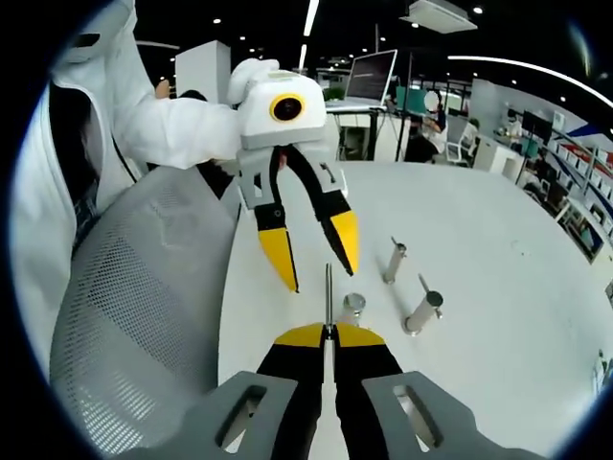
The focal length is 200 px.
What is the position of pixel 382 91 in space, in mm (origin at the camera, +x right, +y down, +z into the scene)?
(224, -502, 560)

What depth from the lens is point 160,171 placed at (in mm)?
224

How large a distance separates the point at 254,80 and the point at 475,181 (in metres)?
0.778

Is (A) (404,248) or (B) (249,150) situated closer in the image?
(B) (249,150)

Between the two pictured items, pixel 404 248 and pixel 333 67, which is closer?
pixel 404 248

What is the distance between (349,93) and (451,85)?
209.97 inches

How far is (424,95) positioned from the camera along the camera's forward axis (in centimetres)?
132.8

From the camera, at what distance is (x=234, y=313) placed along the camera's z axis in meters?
0.222

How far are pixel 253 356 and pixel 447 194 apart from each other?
566mm

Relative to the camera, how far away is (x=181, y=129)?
0.639 feet

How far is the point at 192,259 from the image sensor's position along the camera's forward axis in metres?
0.254

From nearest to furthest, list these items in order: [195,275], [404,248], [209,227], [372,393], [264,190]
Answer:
[372,393] → [264,190] → [404,248] → [195,275] → [209,227]

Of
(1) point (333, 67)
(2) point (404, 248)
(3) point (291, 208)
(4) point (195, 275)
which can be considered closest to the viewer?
(2) point (404, 248)

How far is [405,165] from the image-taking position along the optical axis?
2.011 ft

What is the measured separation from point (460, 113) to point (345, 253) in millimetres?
6071

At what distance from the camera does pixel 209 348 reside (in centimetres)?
20.7

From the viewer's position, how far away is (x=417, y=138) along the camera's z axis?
77.87 inches

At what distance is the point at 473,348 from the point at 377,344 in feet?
0.683

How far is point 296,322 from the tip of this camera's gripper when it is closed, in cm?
10.3

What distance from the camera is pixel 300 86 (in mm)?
123

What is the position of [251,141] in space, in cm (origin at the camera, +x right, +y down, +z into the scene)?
(-5.7, -8.0, 15.4)

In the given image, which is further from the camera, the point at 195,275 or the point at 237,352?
the point at 195,275

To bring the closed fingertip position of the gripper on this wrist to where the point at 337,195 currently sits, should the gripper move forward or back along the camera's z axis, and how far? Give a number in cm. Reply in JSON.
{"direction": "forward", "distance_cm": 4.1}

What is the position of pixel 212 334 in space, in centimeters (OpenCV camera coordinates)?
(-14.1, 13.2, 22.3)

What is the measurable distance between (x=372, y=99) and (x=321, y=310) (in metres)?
0.744

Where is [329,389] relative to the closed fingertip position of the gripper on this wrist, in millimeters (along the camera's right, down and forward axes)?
(6, 86, 31)

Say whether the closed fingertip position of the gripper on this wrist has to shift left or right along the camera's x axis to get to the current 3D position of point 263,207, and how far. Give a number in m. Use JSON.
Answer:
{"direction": "left", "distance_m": 0.045}
